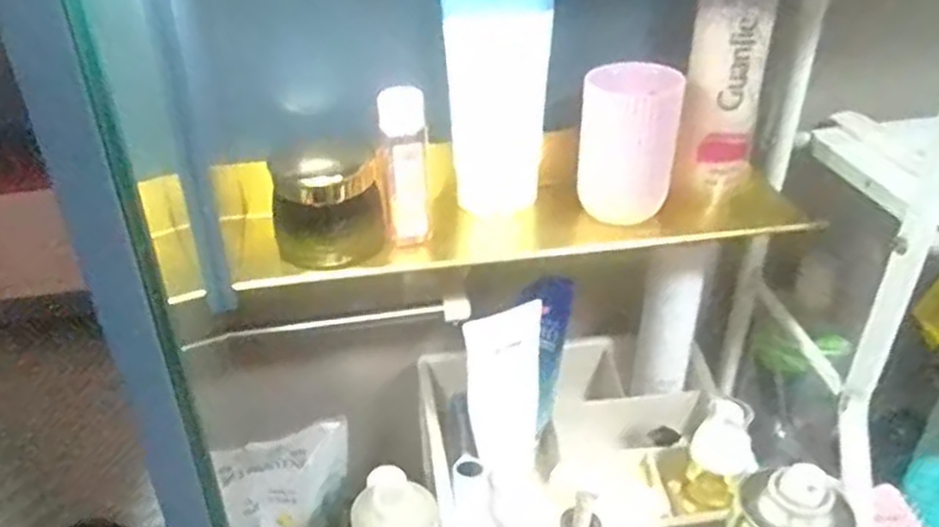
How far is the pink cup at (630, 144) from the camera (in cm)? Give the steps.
Endpoints: (637, 62), (621, 226)
Actual span ≈ 11.0 cm
Span in pixels = √((637 − 621)² + (226 − 62)²) = 165 px
Focal length ≈ 790 px
Distance = focal length × actual span / span in pixels = 790 × 11.0 / 165 = 52.7 cm
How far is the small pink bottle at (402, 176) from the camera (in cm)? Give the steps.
Endpoints: (398, 84), (411, 247)
Actual span ≈ 10.5 cm
Span in pixels = √((411 − 398)² + (247 − 84)²) = 164 px
Distance = focal length × actual span / span in pixels = 790 × 10.5 / 164 = 50.6 cm
